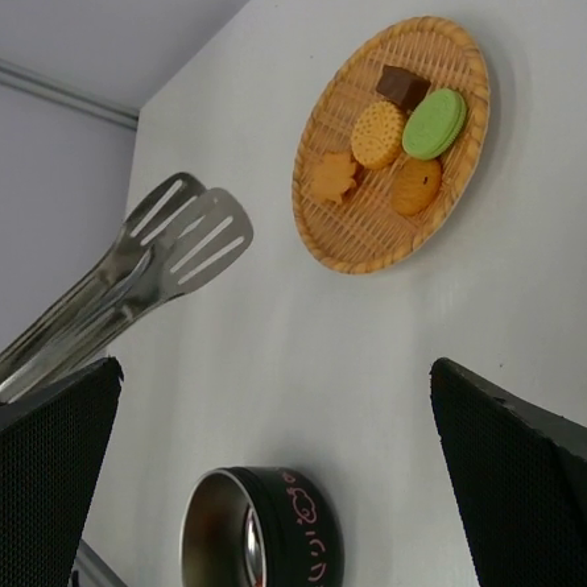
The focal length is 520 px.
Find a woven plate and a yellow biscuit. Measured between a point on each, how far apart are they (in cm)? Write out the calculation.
Woven plate: pixel (356, 238), depth: about 37.1 cm
Yellow biscuit: pixel (377, 132), depth: about 36.0 cm
Gap in the image plane: about 7.4 cm
Depth gap = 37.1 - 36.0 = 1.1 cm
Total distance = sqrt(gap in the image plane^2 + depth gap^2) = sqrt(7.4^2 + 1.1^2) = 7.5 cm
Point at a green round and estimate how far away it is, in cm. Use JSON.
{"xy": [435, 123], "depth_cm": 31.2}
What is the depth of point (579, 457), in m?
0.08
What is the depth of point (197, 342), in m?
0.57
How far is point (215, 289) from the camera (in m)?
0.56
